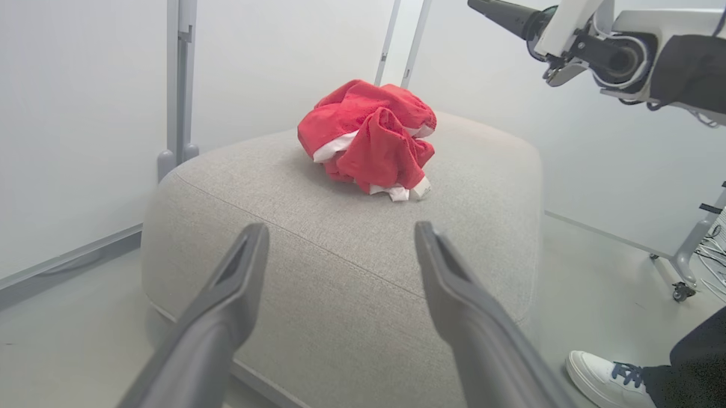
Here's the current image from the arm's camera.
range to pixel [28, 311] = 23.0 inches
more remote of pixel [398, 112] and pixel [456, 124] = Pixel [456, 124]
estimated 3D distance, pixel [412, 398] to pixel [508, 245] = 8.4 inches
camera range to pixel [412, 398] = 15.2 inches
